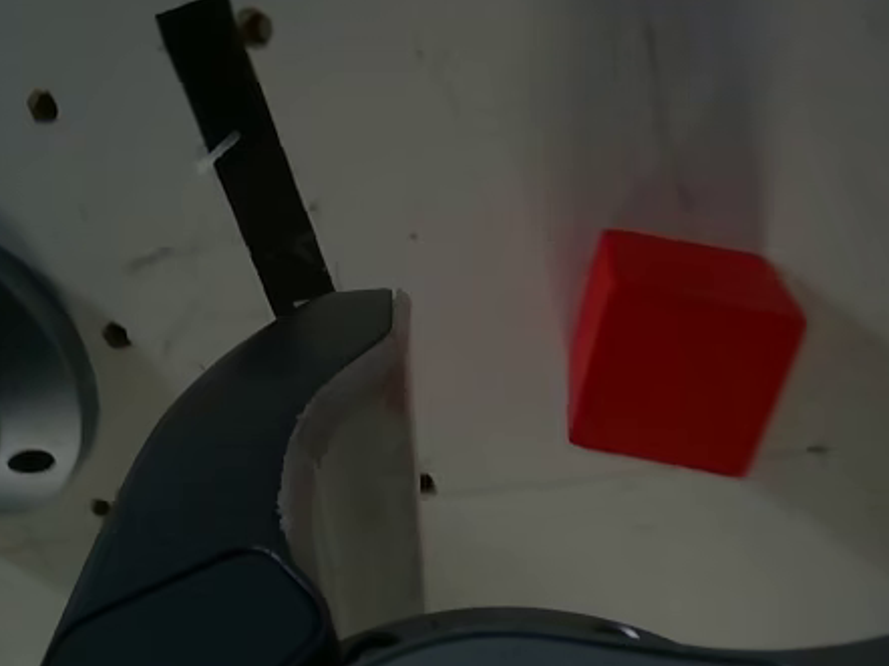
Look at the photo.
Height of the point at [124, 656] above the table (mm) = 154
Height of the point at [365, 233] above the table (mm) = 0
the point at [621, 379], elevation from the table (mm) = 44
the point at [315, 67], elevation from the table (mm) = 0
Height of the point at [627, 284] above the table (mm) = 42
